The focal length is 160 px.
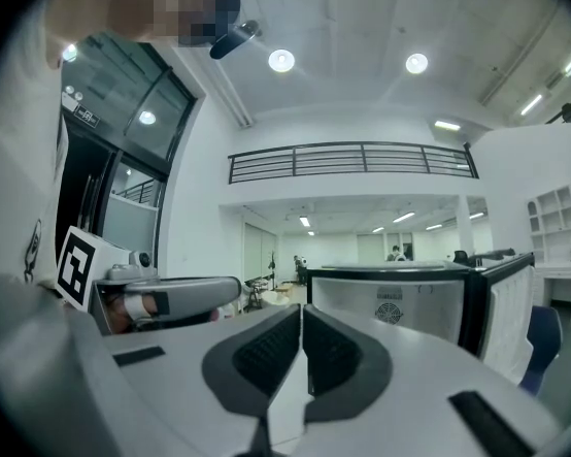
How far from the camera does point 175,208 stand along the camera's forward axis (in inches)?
89.61

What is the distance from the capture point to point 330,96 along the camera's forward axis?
3110 mm

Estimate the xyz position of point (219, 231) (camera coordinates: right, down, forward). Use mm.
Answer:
(-1495, 69, 3399)

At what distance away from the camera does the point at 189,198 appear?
255.7 centimetres

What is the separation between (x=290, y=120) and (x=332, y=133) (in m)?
1.234

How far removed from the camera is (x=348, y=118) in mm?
3292

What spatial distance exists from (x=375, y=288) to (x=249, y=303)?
4.480 metres

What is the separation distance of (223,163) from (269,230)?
367.9 cm

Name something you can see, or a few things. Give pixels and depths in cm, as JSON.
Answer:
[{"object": "fridge", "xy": [396, 302], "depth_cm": 42.2}]

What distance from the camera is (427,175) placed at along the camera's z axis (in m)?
2.432

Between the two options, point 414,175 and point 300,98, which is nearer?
point 414,175

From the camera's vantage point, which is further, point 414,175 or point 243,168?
point 243,168

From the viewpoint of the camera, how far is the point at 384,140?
9.752 feet

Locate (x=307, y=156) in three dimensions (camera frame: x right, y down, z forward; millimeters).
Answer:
(476, -1636, 3288)

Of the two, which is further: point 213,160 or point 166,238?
point 213,160

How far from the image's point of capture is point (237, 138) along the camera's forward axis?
3.919 m

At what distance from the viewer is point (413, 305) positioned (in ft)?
1.243

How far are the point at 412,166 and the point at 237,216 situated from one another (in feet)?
14.995
